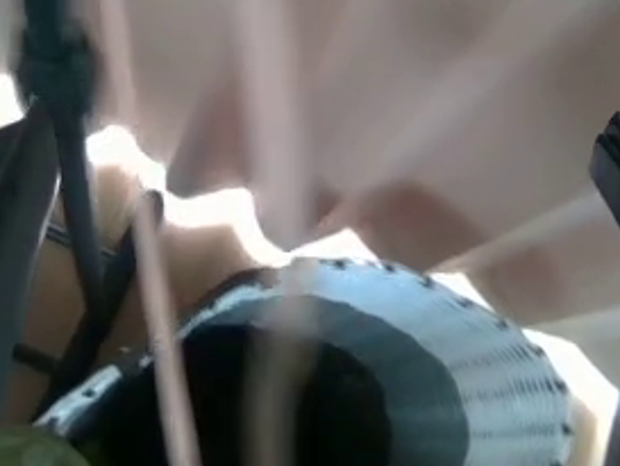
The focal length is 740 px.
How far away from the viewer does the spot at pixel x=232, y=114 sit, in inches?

30.6 in.

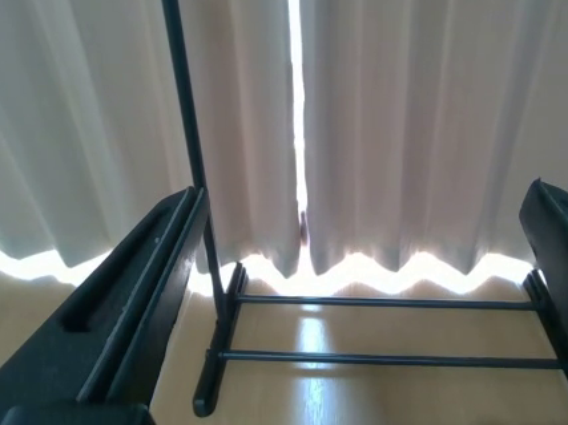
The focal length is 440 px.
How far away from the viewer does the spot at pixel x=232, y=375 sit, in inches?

36.1 in.

